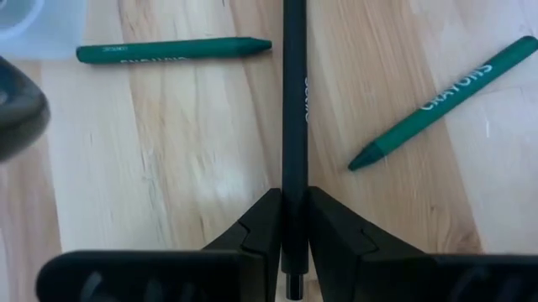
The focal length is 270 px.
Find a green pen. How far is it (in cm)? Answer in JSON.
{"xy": [223, 47], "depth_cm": 11.8}
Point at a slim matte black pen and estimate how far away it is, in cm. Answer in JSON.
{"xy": [296, 80], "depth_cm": 10.7}
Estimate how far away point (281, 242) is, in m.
0.094
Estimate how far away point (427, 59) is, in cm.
11.6
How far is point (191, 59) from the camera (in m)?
0.124
